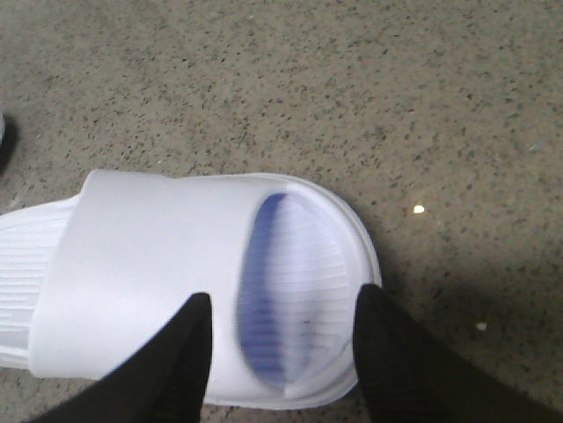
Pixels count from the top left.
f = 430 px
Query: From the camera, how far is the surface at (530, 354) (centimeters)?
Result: 15.3 cm
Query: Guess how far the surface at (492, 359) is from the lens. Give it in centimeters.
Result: 15.6 cm
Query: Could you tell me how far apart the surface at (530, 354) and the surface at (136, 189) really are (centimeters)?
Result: 16.5 cm
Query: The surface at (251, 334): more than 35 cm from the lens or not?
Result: nope
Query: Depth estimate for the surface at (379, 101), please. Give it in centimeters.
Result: 22.1 cm
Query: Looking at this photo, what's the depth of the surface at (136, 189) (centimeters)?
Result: 18.7 cm
